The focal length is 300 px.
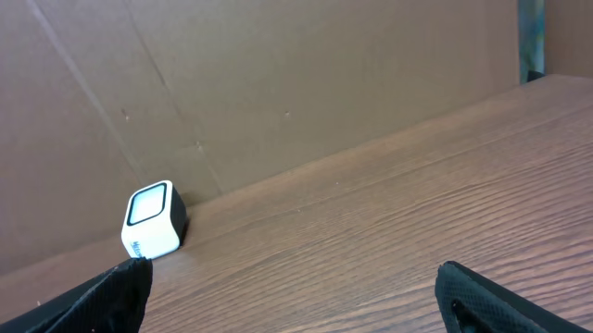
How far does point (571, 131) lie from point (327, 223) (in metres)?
0.38

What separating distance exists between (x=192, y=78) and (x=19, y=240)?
55.2 centimetres

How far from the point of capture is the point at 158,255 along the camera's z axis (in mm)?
514

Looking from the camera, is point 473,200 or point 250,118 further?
point 250,118

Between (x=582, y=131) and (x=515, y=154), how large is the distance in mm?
94

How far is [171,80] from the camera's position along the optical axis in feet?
1.88

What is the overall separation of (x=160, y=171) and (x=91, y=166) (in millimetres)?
140

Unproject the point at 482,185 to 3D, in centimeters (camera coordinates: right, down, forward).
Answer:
(24.9, 2.7, 39.5)

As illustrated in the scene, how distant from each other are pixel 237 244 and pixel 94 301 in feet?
1.36

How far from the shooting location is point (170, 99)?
1.915 feet

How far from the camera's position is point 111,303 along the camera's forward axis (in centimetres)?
7.6

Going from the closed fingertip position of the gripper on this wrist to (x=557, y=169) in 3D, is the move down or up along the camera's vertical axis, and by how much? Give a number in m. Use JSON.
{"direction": "up", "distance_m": 0.029}

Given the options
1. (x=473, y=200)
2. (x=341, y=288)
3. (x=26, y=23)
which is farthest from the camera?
(x=26, y=23)

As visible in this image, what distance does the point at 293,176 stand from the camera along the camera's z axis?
622mm

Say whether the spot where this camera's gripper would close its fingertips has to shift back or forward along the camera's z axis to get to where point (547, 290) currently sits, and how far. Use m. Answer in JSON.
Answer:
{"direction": "forward", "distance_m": 0.155}

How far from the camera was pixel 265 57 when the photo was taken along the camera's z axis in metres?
0.57

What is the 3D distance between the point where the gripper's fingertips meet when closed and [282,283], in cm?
29.0

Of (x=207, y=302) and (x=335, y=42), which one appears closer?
(x=207, y=302)

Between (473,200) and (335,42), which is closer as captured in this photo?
(473,200)

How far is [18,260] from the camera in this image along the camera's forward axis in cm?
69.1

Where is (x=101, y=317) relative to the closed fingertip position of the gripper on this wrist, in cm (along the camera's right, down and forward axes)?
(-4.7, 0.3, -2.2)

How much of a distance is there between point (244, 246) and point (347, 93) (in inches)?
14.17

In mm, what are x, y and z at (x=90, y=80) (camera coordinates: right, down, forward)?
(-381, -160, 557)

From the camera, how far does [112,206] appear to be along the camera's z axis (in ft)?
2.17

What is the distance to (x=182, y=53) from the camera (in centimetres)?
55.4

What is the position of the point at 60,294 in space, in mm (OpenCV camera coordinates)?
(-413, 230, 527)

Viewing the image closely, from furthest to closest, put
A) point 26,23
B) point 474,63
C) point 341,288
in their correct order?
point 474,63 > point 26,23 > point 341,288
